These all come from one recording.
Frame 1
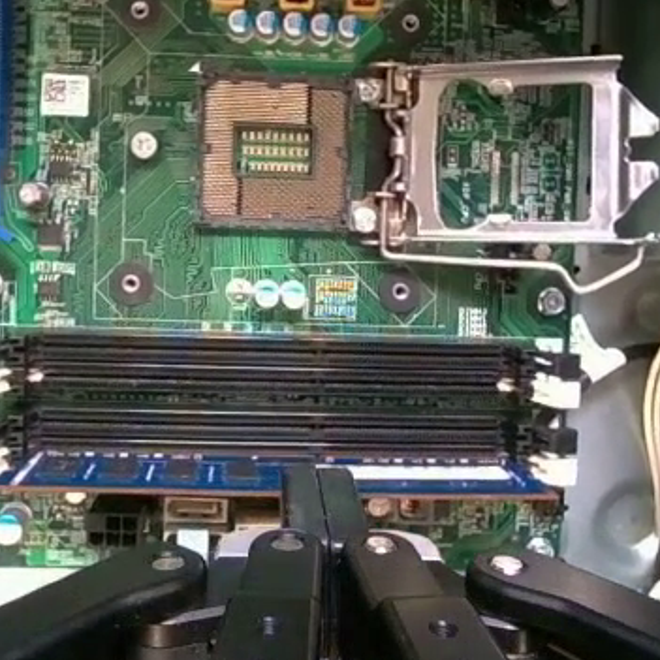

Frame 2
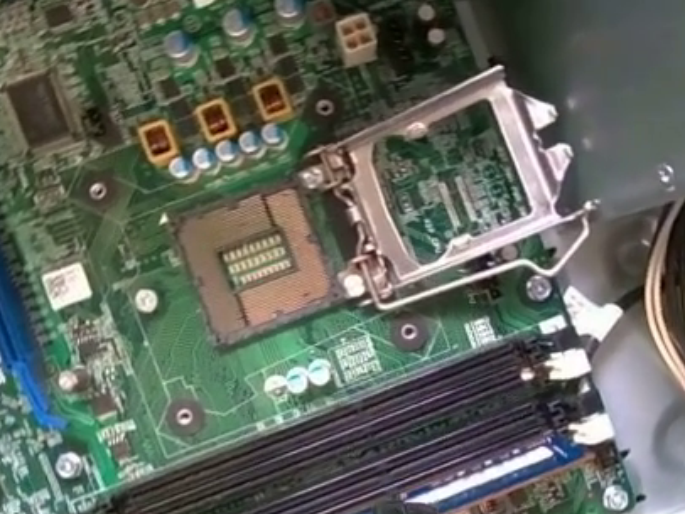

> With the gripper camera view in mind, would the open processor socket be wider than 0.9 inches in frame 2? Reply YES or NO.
YES
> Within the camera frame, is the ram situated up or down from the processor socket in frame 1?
down
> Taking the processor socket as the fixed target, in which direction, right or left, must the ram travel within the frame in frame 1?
right
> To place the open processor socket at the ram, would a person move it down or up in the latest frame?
down
